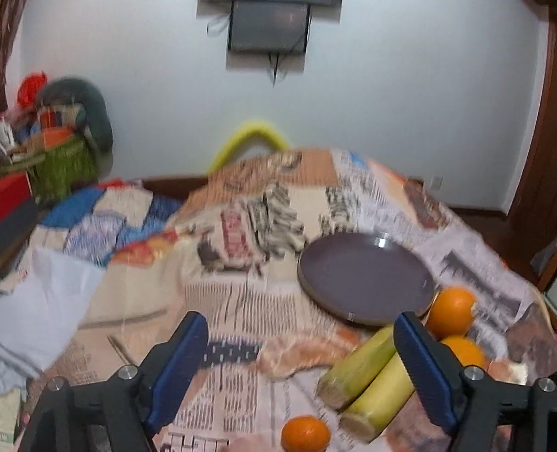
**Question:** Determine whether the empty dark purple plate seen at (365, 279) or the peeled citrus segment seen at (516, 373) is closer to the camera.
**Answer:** The peeled citrus segment

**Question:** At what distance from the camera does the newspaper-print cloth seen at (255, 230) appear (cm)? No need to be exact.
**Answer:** 47 cm

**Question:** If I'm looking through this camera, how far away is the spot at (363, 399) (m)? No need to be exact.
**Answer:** 0.19 m

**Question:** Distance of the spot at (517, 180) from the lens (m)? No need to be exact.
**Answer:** 1.69 m

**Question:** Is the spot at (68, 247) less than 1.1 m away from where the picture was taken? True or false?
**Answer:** True

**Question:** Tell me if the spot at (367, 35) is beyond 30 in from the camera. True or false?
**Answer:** True

